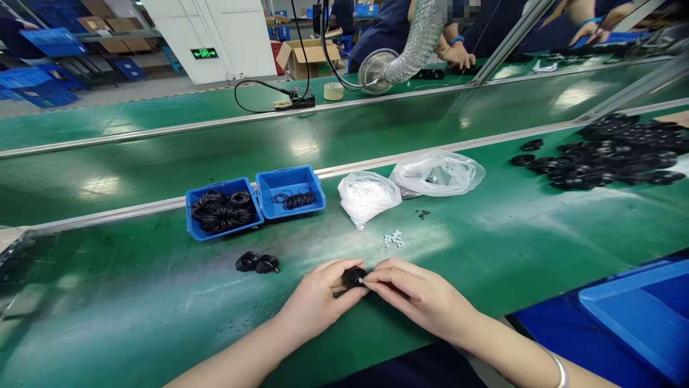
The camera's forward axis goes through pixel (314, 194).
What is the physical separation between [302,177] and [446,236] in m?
0.33

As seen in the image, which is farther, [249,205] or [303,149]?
[303,149]

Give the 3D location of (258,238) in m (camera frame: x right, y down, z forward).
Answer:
(-0.109, 0.112, 0.331)

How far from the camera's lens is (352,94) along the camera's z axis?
72.9 cm

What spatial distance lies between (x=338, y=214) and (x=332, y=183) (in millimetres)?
101

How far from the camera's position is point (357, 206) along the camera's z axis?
0.33m

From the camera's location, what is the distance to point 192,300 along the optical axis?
0.27 m

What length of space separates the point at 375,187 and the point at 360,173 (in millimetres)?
51

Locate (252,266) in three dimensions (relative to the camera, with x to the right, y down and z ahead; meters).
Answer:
(-0.107, 0.162, 0.292)

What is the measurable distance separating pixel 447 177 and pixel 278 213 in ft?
1.29

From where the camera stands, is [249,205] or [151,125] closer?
[249,205]

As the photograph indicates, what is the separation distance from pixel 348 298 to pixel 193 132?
79.1cm

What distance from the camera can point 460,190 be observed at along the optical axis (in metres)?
0.34

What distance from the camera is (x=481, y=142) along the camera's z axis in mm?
505

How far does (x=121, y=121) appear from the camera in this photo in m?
0.68

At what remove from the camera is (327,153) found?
2.603 feet

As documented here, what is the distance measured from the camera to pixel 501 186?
41.2cm

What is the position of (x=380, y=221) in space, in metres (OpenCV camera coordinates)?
(0.134, 0.071, 0.348)

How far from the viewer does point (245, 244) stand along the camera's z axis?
0.33 m

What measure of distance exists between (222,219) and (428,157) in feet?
1.40
